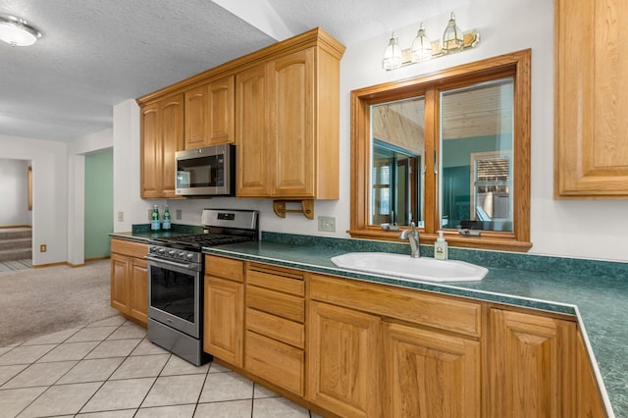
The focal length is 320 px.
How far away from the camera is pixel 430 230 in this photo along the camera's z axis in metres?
2.09

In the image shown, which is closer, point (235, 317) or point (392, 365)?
point (392, 365)

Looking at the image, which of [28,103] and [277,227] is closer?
[277,227]

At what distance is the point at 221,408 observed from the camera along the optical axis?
1.92 metres

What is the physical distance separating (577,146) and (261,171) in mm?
1869

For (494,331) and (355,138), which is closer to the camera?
(494,331)

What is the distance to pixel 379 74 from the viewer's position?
7.32 feet

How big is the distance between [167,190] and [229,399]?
6.91 feet

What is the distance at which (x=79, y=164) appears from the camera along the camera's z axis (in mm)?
5961

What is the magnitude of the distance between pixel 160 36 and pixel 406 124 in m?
1.86

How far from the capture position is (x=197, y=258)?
7.70 ft

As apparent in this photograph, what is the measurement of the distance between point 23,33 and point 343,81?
218cm

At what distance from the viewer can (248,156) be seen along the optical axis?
253 centimetres

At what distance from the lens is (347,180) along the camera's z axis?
2381 millimetres

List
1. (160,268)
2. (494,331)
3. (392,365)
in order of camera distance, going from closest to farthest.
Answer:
(494,331), (392,365), (160,268)

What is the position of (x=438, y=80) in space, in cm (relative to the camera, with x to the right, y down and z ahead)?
(78, -80, 201)

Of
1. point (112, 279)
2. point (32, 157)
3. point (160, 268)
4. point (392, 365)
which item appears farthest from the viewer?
point (32, 157)

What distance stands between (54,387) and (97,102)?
2991 millimetres

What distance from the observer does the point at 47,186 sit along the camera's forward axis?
5.84 metres

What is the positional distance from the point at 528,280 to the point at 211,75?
2.70 m

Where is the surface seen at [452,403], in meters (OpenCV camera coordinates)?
(0.60, 0.84, 1.38)

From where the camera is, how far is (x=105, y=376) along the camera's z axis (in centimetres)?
226

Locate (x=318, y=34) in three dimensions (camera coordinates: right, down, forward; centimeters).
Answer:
(3, -116, 213)
